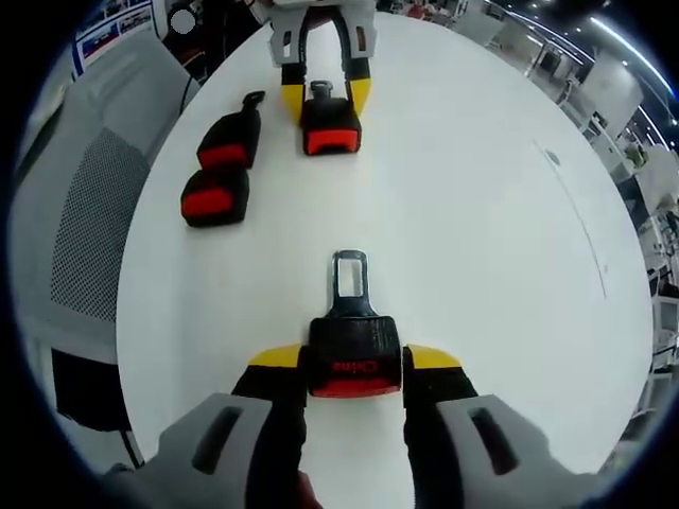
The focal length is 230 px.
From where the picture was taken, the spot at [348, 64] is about 0.157 m away.
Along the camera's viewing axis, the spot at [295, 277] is 0.147 m out.
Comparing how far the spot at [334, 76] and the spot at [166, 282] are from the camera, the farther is the spot at [334, 76].
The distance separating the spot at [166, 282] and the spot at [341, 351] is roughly 0.144 m.
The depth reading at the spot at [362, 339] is 0.117 m.
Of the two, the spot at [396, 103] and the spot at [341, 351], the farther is the spot at [396, 103].
